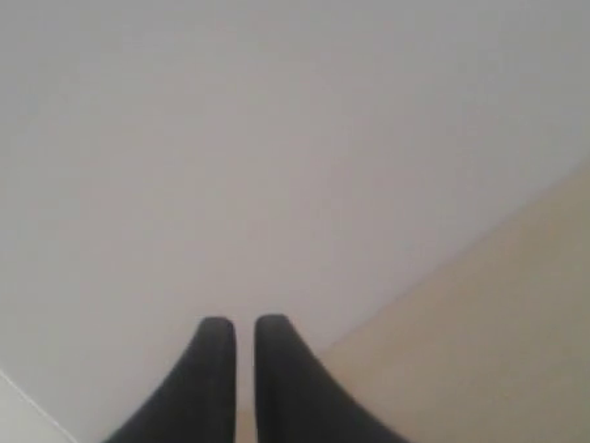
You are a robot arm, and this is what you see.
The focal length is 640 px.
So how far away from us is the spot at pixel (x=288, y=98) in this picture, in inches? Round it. 25
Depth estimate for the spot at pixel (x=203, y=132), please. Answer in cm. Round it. 62
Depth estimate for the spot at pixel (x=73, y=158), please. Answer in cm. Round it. 61
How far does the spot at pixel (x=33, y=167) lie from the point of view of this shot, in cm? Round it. 61
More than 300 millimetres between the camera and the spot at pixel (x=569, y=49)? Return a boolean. True
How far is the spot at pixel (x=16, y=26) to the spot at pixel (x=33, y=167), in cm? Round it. 13
